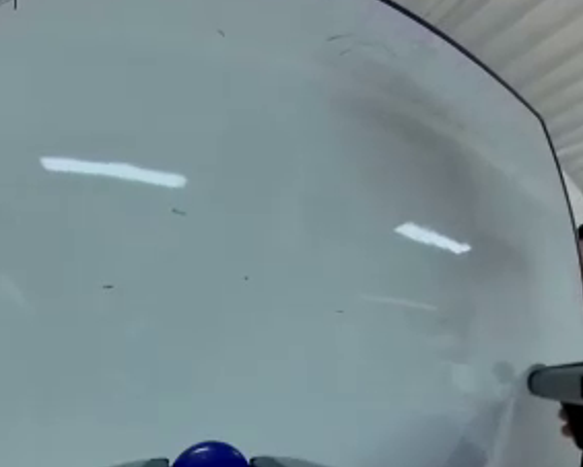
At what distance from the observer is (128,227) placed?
62.1 centimetres

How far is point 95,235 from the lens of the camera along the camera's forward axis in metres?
0.58

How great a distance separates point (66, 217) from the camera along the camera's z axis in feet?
1.86

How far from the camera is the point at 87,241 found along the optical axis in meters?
0.57
